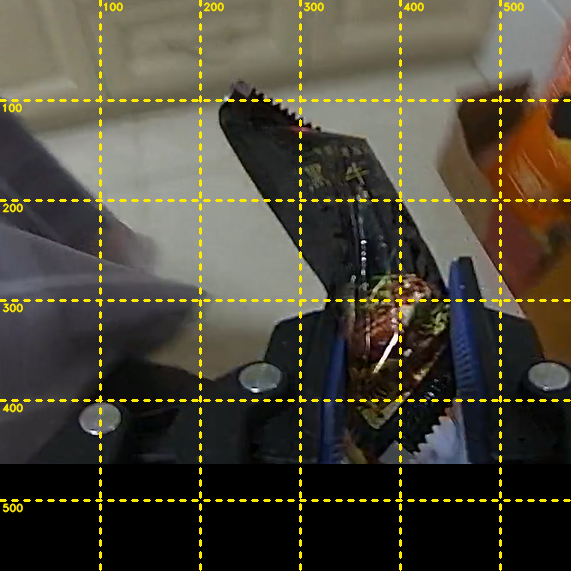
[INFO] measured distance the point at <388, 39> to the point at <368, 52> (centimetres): 5.0
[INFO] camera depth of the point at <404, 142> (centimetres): 103.0
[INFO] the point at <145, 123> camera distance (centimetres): 106.1
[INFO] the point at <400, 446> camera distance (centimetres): 10.6
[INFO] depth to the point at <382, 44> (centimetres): 101.8
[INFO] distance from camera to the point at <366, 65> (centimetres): 106.7
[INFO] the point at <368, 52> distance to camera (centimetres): 103.4
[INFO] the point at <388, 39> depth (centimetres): 101.1
